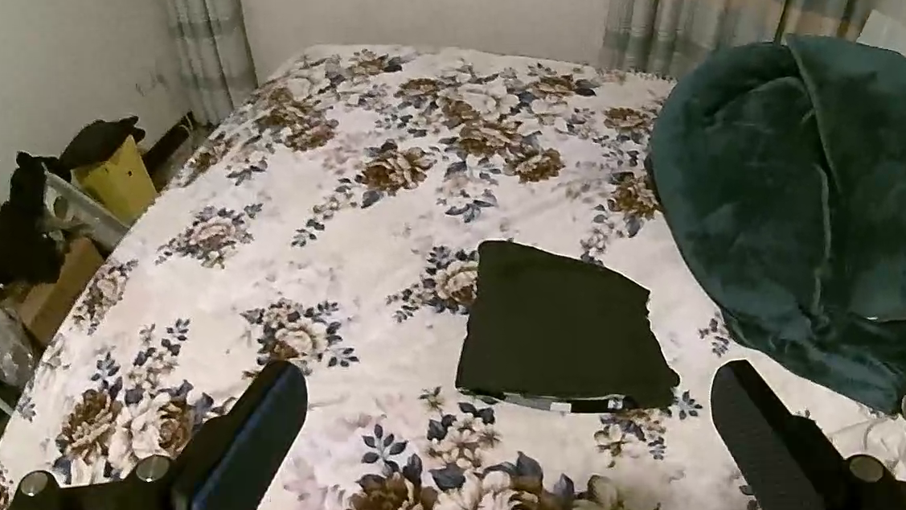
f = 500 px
Point to a floral bedspread. Answer: (357, 252)
Is a black garment visible? Reply YES or NO. Answer: YES.
Locate the dark green plush blanket with one point. Answer: (817, 220)
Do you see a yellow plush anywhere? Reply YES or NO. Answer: NO.
